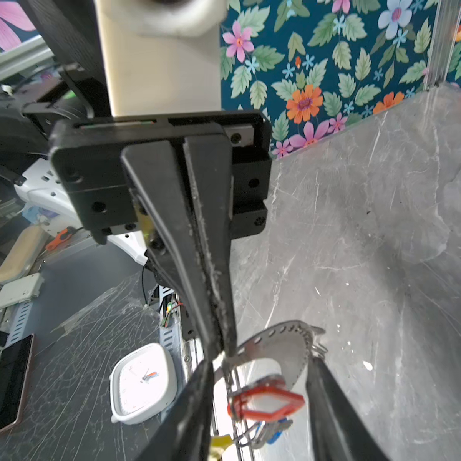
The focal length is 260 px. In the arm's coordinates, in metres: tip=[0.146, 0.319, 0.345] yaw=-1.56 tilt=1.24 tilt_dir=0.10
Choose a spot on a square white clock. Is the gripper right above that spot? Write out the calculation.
Square white clock: pixel (142, 375)
Where the gripper would land: (256, 370)
Error right in the image: about -0.267 m
Error up in the image: about 0.092 m
Image right, in the arm's axes = (cos(yaw), sin(yaw)) = (cos(-1.56), sin(-1.56)) = (0.011, -1.000)
Image up, in the arm's axes = (-sin(yaw), cos(yaw)) = (1.000, 0.011)
Move = error right * image right + error up * image up = -0.267 * (0.011, -1.000) + 0.092 * (1.000, 0.011) = (0.089, 0.268) m
Target = tip + move = (0.146, 0.319) + (0.089, 0.268) = (0.235, 0.587) m
Length of the move = sqrt(0.089^2 + 0.268^2) = 0.282 m
Lined up (within 0.02 m)? 0.282 >= 0.02, so no
